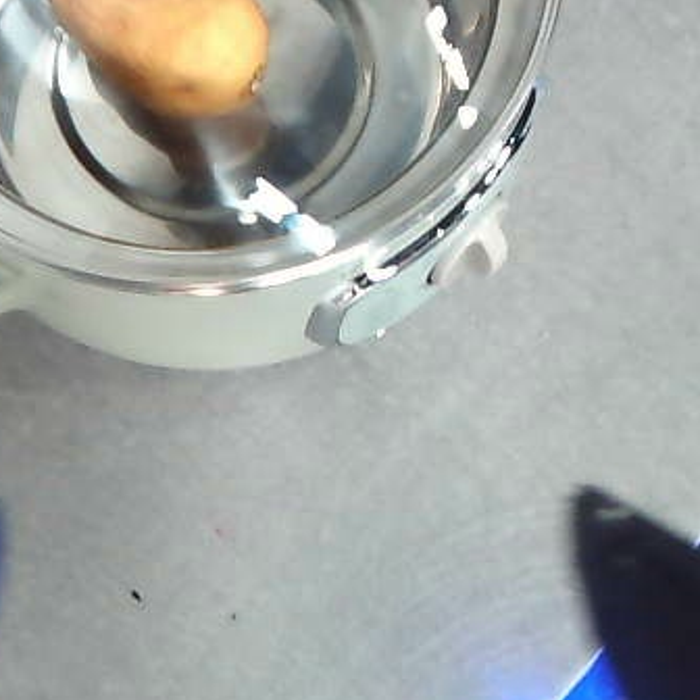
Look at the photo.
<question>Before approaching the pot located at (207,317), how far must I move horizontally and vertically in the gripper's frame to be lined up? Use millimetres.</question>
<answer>26 millimetres to the left, 34 millimetres down</answer>
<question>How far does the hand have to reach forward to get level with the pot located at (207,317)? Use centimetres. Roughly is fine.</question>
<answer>18 centimetres</answer>
